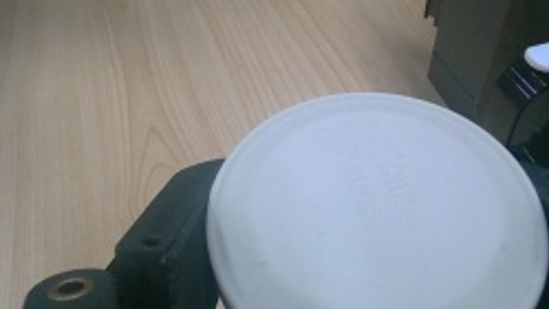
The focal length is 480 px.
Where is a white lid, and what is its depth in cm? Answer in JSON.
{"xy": [378, 243], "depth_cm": 7.7}
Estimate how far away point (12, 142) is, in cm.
31.9
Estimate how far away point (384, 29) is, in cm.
41.5
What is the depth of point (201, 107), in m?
0.344
